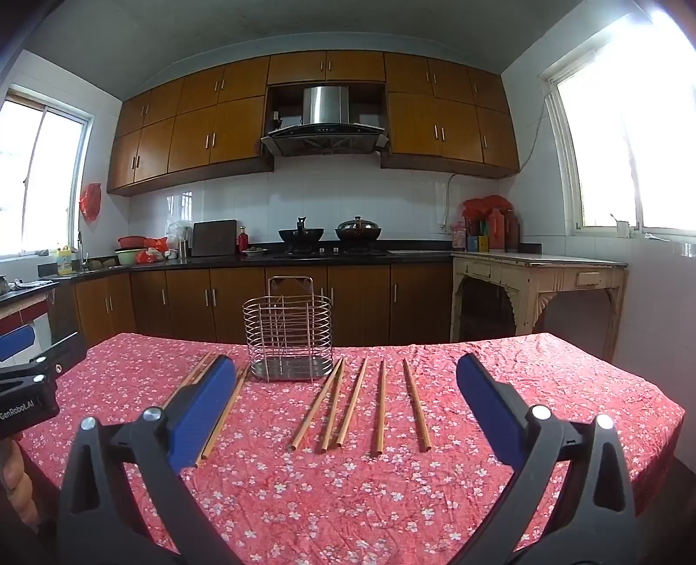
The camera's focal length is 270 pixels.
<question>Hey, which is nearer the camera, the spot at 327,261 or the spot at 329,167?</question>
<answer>the spot at 327,261</answer>
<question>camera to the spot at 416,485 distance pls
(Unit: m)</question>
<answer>about 0.20 meters</answer>
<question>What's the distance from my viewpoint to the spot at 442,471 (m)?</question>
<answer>about 0.22 meters</answer>
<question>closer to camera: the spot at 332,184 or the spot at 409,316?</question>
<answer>the spot at 409,316</answer>
